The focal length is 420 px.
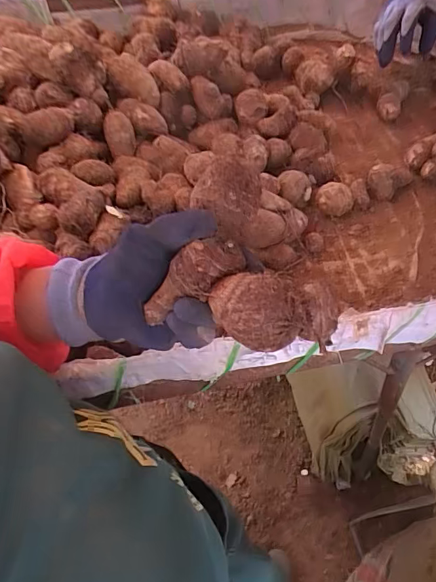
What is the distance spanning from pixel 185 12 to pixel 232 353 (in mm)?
730

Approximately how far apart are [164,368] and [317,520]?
3.206ft

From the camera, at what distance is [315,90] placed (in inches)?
29.70

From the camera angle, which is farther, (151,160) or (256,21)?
(256,21)

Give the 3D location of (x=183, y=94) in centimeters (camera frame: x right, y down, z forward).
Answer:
(-4.3, -28.4, 68.8)

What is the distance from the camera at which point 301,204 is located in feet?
1.99

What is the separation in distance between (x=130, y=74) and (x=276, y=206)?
11.76 inches

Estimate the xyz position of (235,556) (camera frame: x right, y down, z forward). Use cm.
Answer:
(1.7, 25.8, 38.2)

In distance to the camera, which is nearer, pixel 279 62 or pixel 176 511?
pixel 176 511

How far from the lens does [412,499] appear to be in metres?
1.07

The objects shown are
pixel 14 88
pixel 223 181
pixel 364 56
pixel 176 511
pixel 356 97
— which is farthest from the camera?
pixel 364 56

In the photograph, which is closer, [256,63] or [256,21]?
[256,63]

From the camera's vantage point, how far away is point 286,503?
1161 mm

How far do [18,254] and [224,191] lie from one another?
166mm

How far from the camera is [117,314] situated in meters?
0.34

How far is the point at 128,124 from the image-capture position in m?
0.65

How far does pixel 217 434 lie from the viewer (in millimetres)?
1346

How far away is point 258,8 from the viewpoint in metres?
0.90

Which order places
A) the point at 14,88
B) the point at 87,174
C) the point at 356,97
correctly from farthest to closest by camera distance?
the point at 356,97 → the point at 14,88 → the point at 87,174

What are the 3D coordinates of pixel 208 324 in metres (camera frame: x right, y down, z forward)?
(-0.005, 0.028, 0.327)

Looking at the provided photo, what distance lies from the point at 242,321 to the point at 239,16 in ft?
2.61

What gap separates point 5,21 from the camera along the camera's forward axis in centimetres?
84.8

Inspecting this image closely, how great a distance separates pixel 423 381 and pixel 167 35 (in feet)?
3.53
